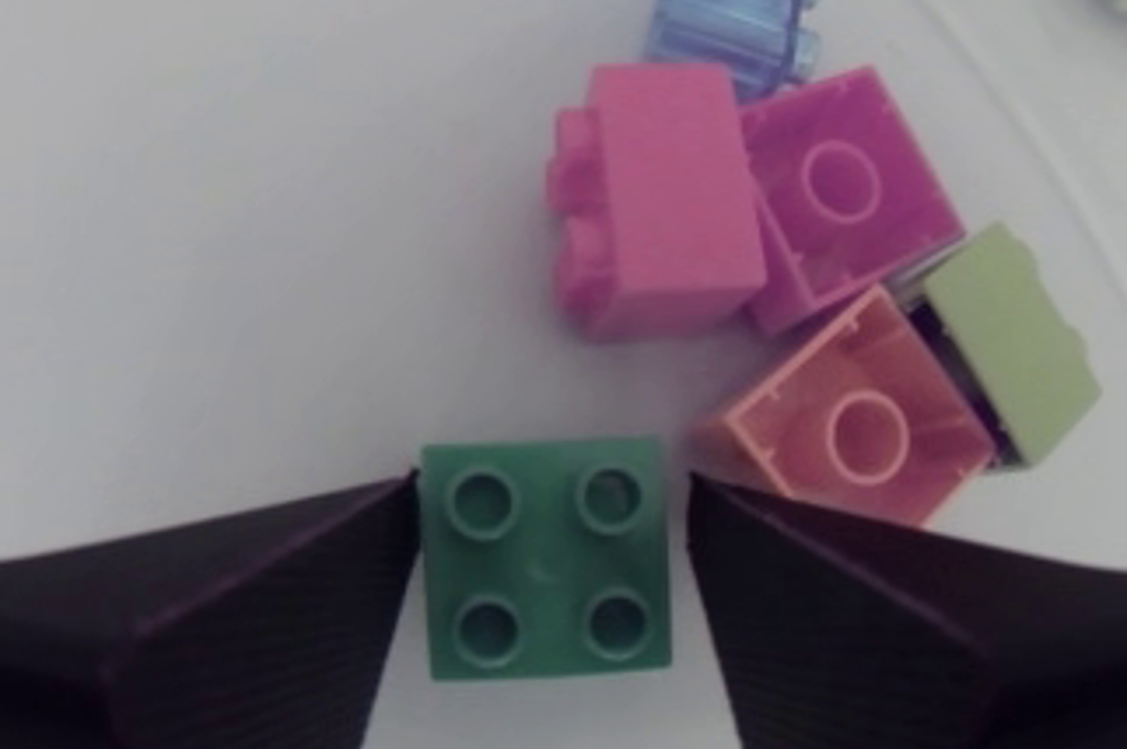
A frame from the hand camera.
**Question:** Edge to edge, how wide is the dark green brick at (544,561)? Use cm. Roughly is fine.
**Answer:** The dark green brick at (544,561): about 3 cm.

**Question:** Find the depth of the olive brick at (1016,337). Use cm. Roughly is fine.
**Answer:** That's 10 cm.

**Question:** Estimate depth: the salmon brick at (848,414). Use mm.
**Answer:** 107 mm or so.

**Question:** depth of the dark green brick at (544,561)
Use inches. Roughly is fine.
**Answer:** 4 in, roughly.

